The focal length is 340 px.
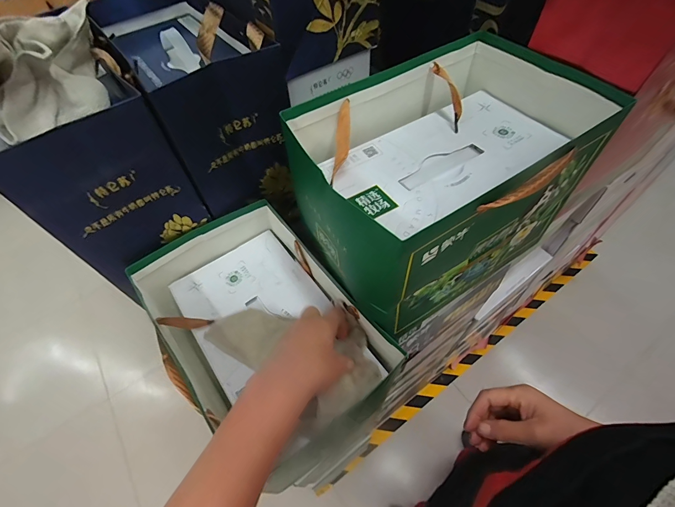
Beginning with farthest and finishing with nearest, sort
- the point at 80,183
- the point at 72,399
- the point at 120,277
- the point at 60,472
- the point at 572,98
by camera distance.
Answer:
the point at 72,399, the point at 60,472, the point at 120,277, the point at 572,98, the point at 80,183

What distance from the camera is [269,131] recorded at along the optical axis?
1.353 feet

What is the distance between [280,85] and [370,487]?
131.0 cm

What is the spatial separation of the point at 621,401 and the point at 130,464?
6.300 feet

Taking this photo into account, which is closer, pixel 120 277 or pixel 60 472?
pixel 120 277

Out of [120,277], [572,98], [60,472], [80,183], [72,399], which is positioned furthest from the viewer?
[72,399]

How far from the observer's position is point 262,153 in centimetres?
43.3

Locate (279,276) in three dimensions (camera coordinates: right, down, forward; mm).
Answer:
(-81, 32, 471)

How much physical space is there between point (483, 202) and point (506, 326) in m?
1.35

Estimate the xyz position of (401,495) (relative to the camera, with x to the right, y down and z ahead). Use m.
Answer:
(0.224, 0.840, 1.185)

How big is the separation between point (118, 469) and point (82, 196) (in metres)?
1.69

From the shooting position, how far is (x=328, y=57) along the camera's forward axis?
405mm

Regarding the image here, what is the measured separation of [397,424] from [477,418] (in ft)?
3.34

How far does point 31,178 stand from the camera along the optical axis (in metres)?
0.29

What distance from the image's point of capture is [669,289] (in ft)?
4.95

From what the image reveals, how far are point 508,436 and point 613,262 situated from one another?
1.66 metres

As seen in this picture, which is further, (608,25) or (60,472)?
(60,472)

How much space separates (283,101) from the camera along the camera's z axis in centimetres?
40.0

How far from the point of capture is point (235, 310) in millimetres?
448

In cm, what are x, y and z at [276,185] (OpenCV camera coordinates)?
(-8.6, -9.6, 48.3)

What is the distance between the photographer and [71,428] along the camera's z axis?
1.48 metres

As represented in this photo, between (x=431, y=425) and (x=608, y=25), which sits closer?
(x=608, y=25)

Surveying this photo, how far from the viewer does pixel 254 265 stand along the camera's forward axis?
1.588 ft
